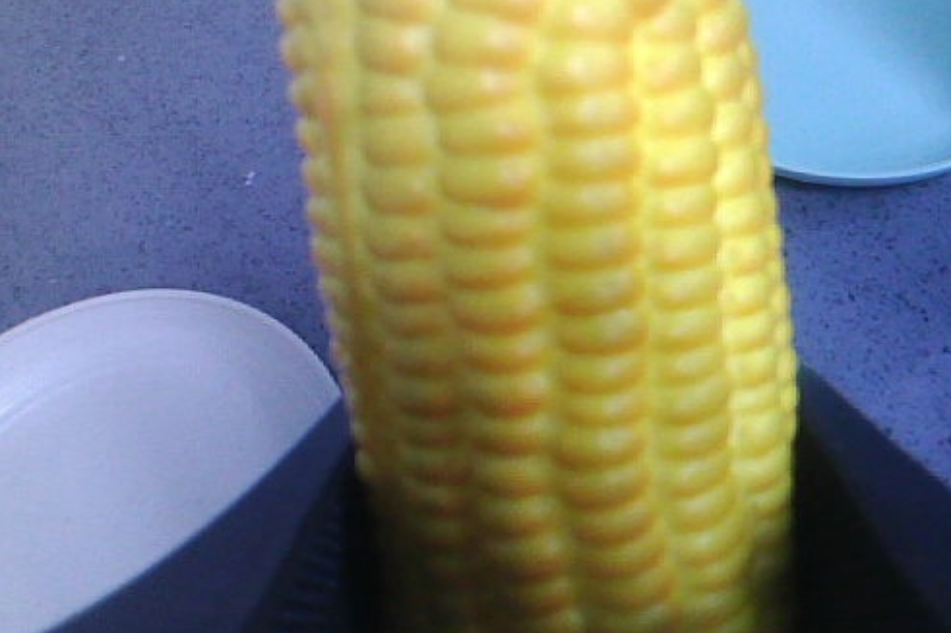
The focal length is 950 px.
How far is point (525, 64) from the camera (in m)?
0.078
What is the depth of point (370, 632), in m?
0.083
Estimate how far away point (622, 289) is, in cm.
8.2
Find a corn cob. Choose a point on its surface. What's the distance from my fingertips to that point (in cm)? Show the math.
Where the fingertips would meet: at (578, 435), depth ~ 12.0 cm
Corn cob: at (518, 53), depth ~ 7.8 cm
Forward = object depth - fingertip depth = 7.8 - 12.0 = -4.2 cm
Right of the fingertips ~ -0.5 cm
Down from the fingertips ~ -4.2 cm
Distance = sqrt(forward**2 + right**2 + down**2) = sqrt((-4.2)**2 + (-0.5)**2 + (-4.2)**2) = 6.0 cm
